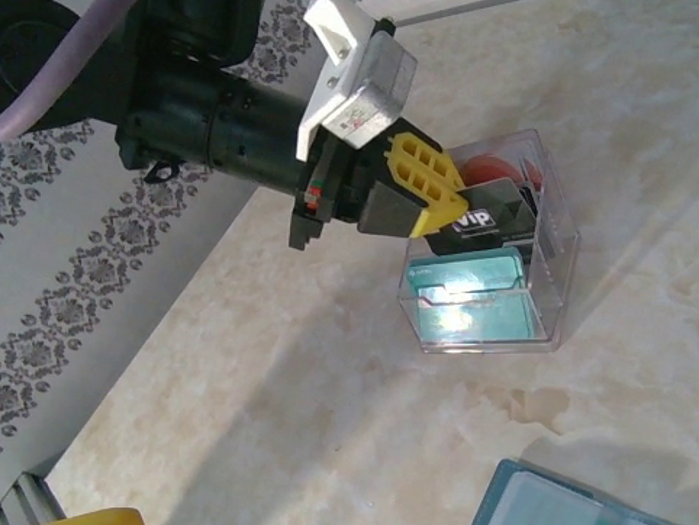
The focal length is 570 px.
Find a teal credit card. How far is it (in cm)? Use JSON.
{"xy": [473, 298], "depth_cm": 37.3}
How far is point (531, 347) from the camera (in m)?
0.366
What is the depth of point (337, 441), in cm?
42.0
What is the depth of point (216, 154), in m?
0.322
